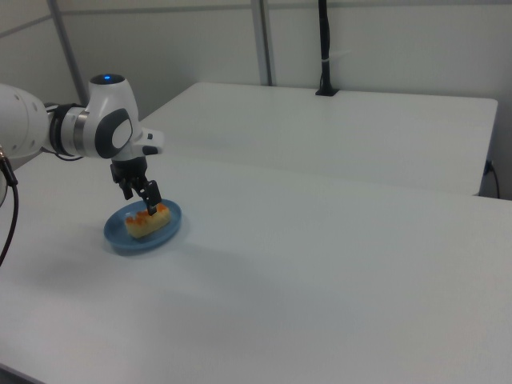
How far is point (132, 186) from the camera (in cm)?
113.5
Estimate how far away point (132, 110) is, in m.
1.017
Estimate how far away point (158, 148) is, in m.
1.068
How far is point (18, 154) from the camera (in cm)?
72.5
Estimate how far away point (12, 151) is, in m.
0.708
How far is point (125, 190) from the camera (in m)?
1.210
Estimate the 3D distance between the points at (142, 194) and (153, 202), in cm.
3.6
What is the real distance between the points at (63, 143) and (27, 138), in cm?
23.6
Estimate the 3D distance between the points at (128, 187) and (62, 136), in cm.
29.8
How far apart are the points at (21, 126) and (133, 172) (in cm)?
41.4
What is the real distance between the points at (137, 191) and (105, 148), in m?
0.217
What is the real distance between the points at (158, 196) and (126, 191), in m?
0.122
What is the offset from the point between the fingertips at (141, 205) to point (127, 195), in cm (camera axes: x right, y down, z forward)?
-3.7, -2.4, 1.2
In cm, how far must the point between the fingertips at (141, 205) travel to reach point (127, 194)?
4.6
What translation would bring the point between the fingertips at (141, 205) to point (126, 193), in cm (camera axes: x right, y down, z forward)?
-3.9, -3.0, 0.4
